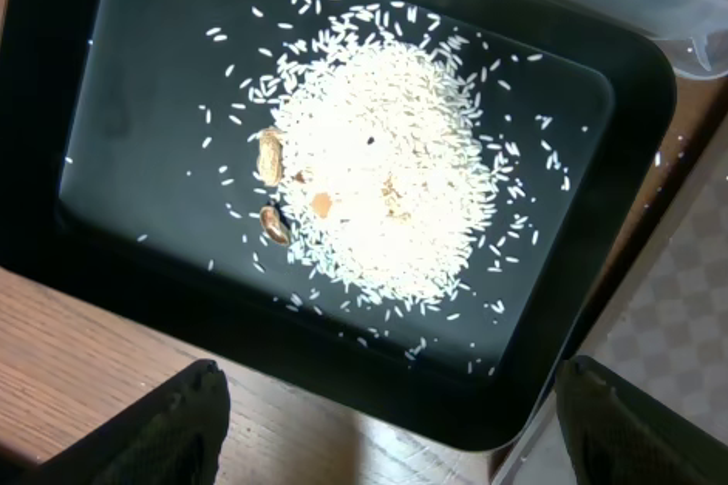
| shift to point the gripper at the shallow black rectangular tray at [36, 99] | left 168 millimetres, then up 14 millimetres |
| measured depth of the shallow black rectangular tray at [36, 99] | 239 millimetres |
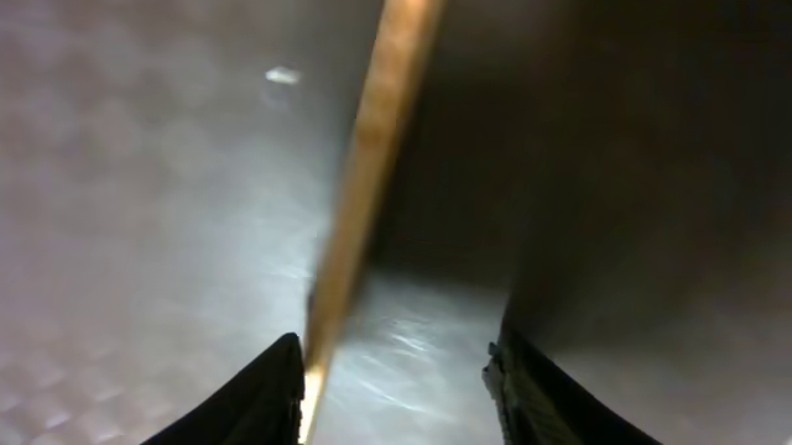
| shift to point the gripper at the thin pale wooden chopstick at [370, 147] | left 5 millimetres, then up 50 millimetres |
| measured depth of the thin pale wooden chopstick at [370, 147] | 86 millimetres |
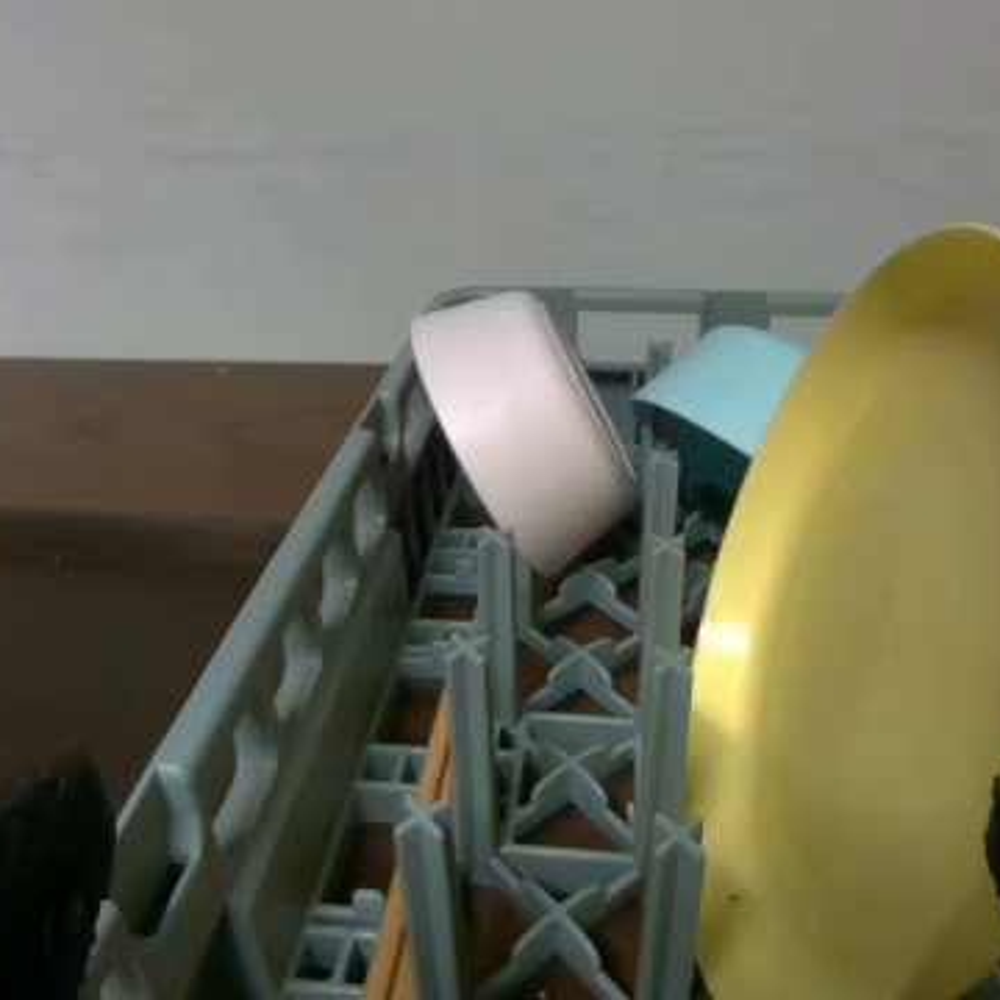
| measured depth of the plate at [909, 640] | 222 millimetres |
